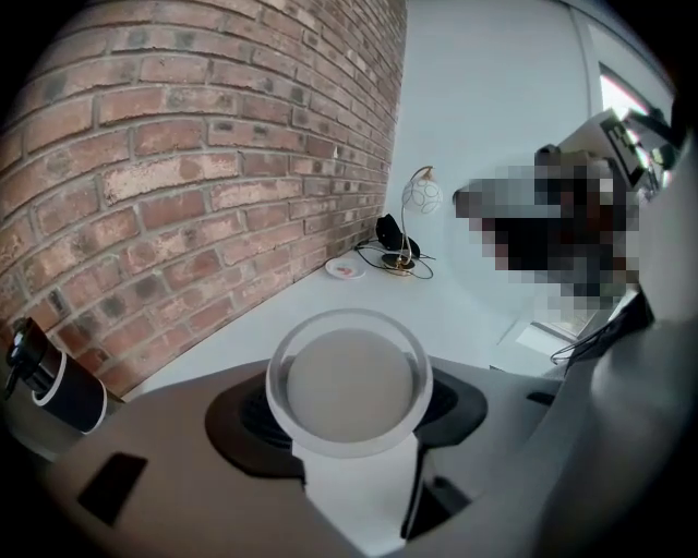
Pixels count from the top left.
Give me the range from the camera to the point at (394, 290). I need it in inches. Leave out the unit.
21.6
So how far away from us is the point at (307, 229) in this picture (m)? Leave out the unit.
0.478
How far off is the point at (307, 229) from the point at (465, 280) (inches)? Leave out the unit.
28.4
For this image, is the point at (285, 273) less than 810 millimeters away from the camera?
yes
